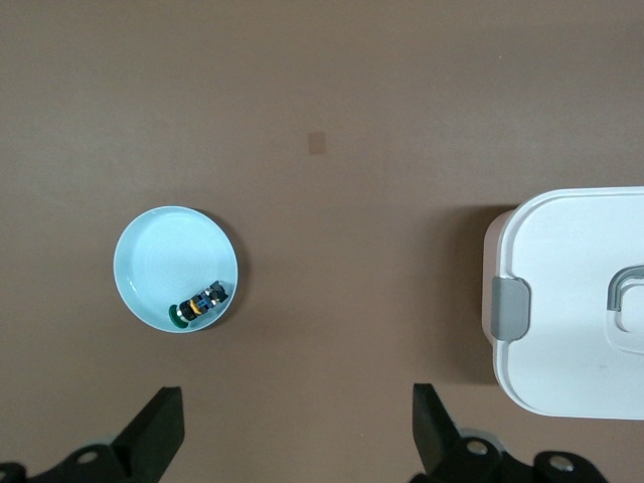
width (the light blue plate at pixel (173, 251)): 18 centimeters.
